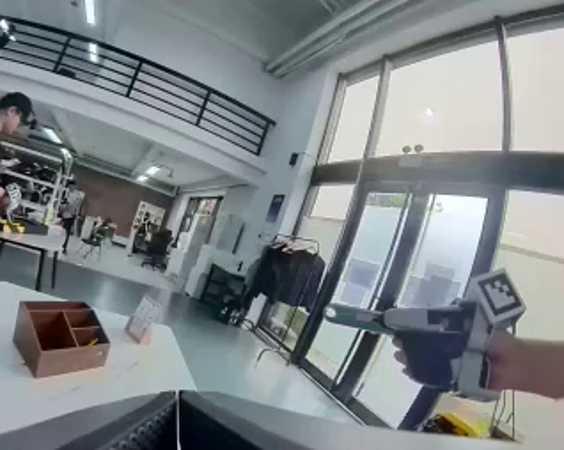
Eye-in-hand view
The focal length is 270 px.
Q1. Give me the range from the camera to the spot at (x=229, y=108). Measure in cm. Answer in a sentence.
A1. I'd estimate 470 centimetres.

Q2. Tell me the distance from the viewpoint to the spot at (x=332, y=199). Measure in cm. Answer in a sentence.
A2. The depth is 409 centimetres.

Q3. Hey, which is nearer the camera, the spot at (x=364, y=291) or the spot at (x=359, y=100)? Answer in a sentence.
A3. The closer one is the spot at (x=364, y=291).

Q4. Has the spot at (x=188, y=137) got more than 200 centimetres of space between it and the camera? Write 1 for yes and 0 for no.
A4. 1

Q5. Taking 70 centimetres as the threshold, is the spot at (x=401, y=312) beyond it from the camera? Write 1 for yes and 0 for no.
A5. 0

